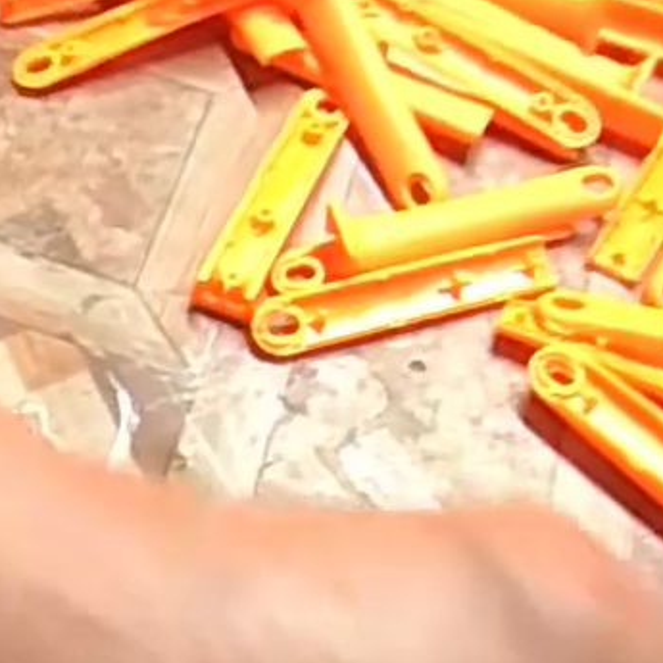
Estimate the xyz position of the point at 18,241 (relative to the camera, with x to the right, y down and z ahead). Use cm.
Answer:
(-7.7, -2.2, 32.1)

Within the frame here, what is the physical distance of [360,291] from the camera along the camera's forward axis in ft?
1.021

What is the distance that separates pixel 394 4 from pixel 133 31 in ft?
0.233

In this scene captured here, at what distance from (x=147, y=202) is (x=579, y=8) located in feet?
0.435

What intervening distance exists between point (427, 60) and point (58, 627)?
22.1 cm

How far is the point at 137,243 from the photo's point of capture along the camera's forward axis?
325 millimetres

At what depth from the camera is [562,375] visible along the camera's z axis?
0.981 feet

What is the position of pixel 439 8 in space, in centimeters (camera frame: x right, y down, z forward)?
(3.0, -8.9, 35.9)

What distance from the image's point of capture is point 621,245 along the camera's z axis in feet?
1.074

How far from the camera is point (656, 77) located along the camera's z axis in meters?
0.354

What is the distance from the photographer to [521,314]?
1.030ft

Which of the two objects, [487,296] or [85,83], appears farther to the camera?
[85,83]

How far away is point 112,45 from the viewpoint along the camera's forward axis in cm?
35.0

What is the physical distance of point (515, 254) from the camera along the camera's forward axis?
0.321 meters

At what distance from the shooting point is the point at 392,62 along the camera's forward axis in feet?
1.150

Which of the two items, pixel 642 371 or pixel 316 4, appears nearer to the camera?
pixel 642 371

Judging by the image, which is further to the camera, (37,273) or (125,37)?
(125,37)

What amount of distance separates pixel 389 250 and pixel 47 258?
0.275ft

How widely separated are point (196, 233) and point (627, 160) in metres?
0.115

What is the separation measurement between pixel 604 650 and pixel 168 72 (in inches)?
9.04

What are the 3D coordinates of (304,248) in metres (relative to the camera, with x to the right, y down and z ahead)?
(-0.007, -0.020, 0.318)
